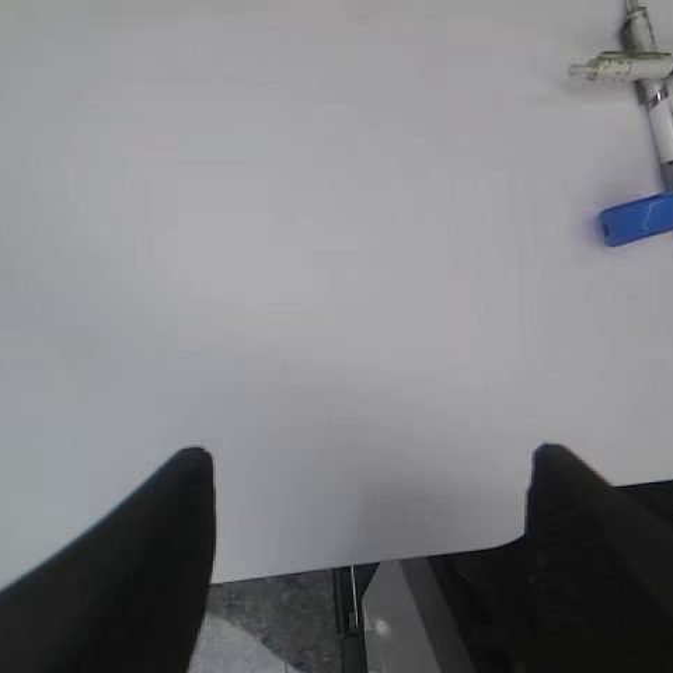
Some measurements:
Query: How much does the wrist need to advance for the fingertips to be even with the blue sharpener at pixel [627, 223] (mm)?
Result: 237 mm.
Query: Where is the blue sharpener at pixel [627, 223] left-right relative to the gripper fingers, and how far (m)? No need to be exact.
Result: 0.13 m right.
